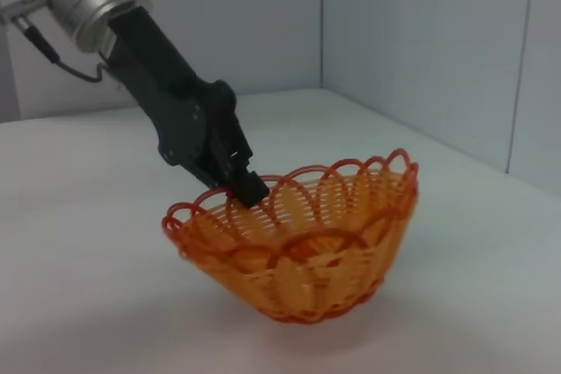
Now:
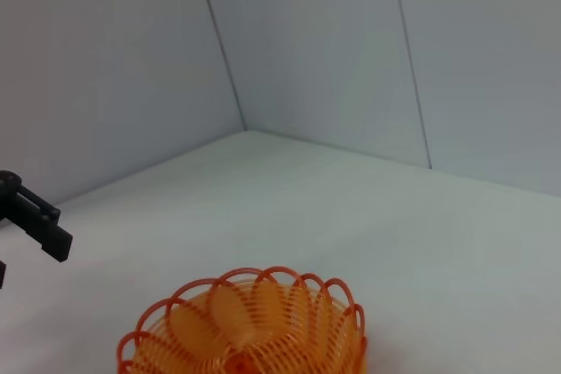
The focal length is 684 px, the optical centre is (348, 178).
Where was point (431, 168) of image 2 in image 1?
[508, 173]
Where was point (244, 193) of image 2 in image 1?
[313, 147]
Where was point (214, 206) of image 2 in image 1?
[281, 153]
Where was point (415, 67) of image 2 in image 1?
[525, 67]
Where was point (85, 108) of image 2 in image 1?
[178, 23]
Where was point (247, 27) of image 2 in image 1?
out of view
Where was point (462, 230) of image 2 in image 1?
[534, 243]
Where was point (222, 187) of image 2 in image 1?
[291, 136]
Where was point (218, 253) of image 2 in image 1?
hidden
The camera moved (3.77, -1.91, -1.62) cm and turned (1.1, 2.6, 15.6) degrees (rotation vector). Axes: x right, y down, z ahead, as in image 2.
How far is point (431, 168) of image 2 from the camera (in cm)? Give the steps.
Match in image 1: (508, 173)
Lens distortion: small
Corrected for the turn = (508, 173) rotated by (-1.1, -2.6, -15.6) degrees = (471, 148)
Shift in x = 471 - 431 = 40 px
Pixels from centre = 471 - 348 = 123 px
Depth = (focal length × move right - pixels from centre × move ahead) / shift = (684 × 3.77 - 123 × (-1.62)) / 40 = (2578.68 - (-199.26)) / 40 = 2777.94 / 40 = 69.4 cm
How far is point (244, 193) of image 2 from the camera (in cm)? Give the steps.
Match in image 1: (313, 147)
Lens distortion: small
Corrected for the turn = (313, 147) rotated by (-1.1, -2.6, -15.6) degrees = (277, 175)
Shift in x = 277 - 244 = 33 px
Pixels from centre = 277 - 348 = -71 px
Depth = (focal length × move right - pixels from centre × move ahead) / shift = (684 × 3.77 - (-71) × (-1.62)) / 33 = (2578.68 - 115.02) / 33 = 2463.66 / 33 = 74.7 cm
